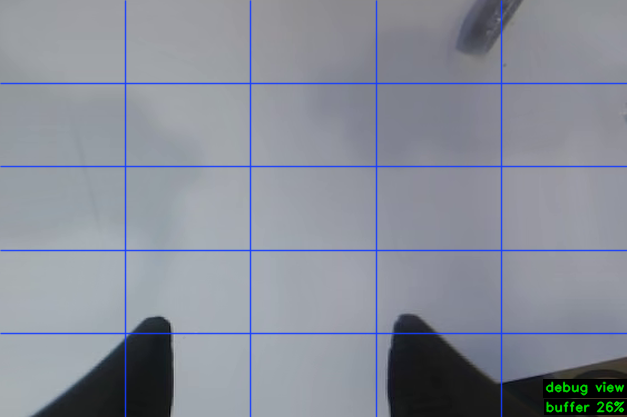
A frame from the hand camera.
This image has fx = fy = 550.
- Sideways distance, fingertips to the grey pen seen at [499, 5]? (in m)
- Right 0.110 meters.
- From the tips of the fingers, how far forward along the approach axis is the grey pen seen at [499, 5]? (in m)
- 0.193 meters.
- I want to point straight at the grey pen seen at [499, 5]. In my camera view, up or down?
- Up.
